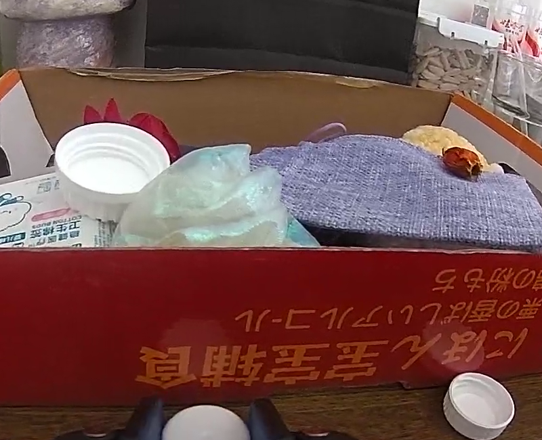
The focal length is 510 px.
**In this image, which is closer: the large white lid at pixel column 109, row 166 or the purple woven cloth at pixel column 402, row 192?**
The large white lid

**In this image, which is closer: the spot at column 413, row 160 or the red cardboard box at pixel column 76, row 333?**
The red cardboard box at pixel column 76, row 333

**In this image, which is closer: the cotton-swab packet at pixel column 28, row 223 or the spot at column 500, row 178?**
The cotton-swab packet at pixel column 28, row 223

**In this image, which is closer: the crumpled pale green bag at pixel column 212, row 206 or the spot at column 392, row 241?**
The crumpled pale green bag at pixel column 212, row 206

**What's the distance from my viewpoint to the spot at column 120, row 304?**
13.6cm

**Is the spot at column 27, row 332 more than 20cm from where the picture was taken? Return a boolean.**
False

